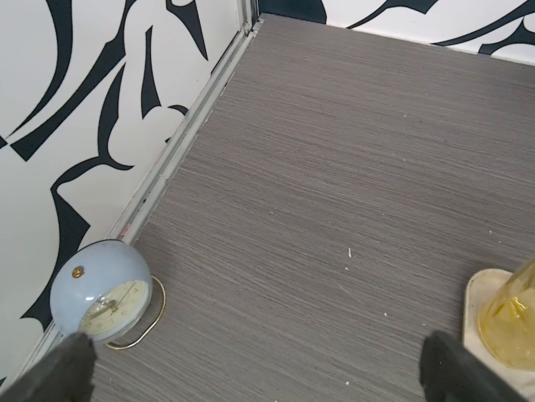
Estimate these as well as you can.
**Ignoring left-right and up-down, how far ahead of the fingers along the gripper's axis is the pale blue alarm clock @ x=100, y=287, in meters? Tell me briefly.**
Looks like 0.155 metres.

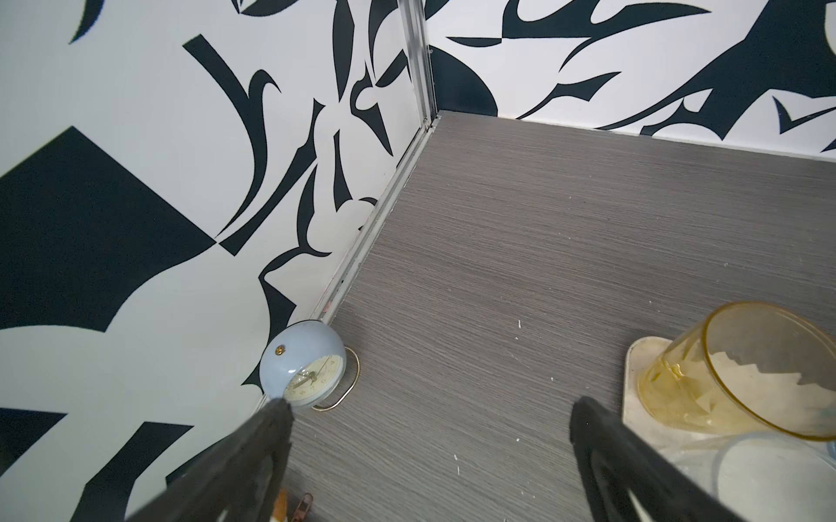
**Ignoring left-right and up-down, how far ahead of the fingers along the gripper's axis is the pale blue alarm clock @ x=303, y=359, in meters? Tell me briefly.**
Looks like 0.155 metres.

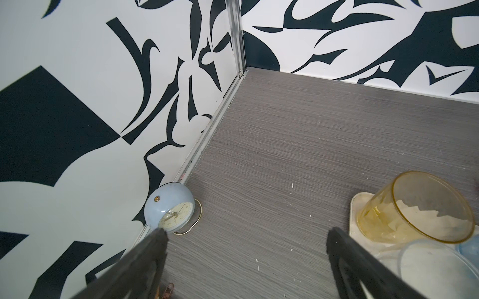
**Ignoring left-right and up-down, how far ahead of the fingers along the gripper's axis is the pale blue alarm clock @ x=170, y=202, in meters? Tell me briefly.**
Looks like 0.158 metres.

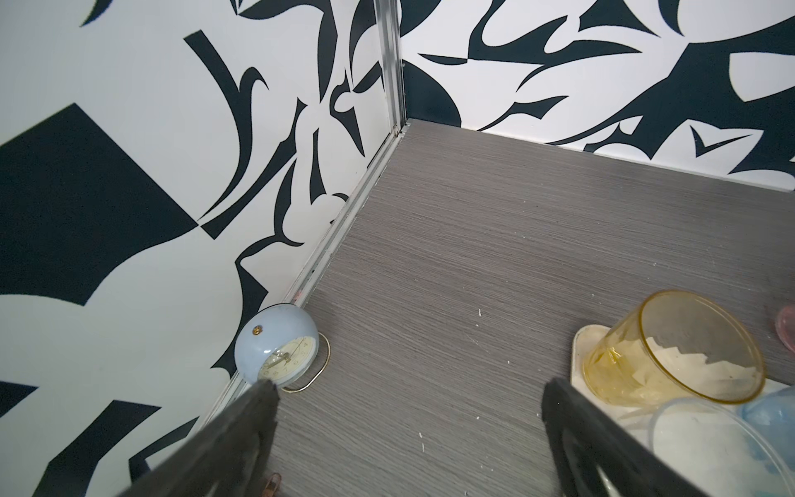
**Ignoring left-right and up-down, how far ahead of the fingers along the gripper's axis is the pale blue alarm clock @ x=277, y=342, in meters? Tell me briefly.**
Looks like 0.154 metres.

